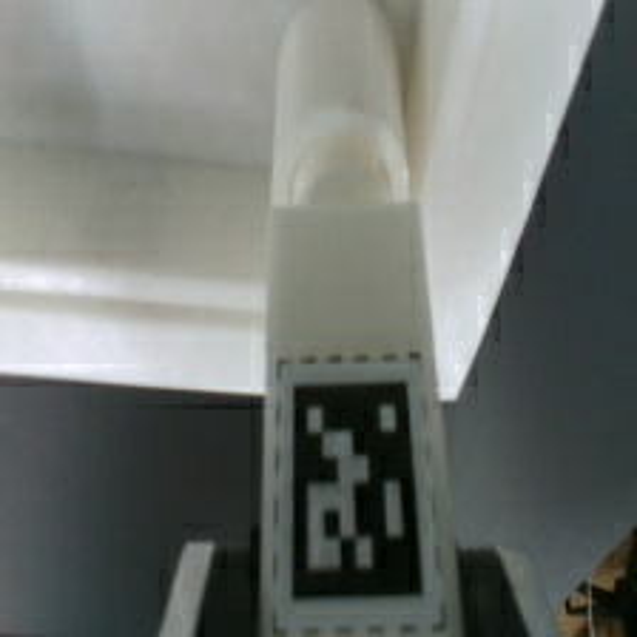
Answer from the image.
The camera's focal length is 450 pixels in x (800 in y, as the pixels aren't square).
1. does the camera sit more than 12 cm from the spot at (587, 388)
Yes
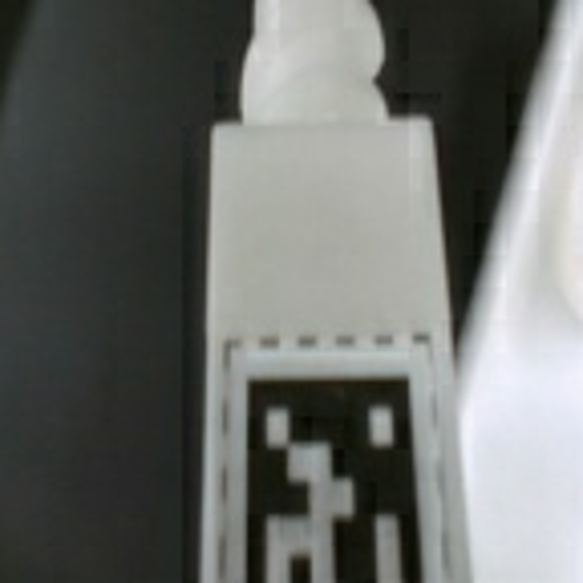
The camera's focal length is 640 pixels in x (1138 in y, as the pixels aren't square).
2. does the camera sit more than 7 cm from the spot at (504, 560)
Yes
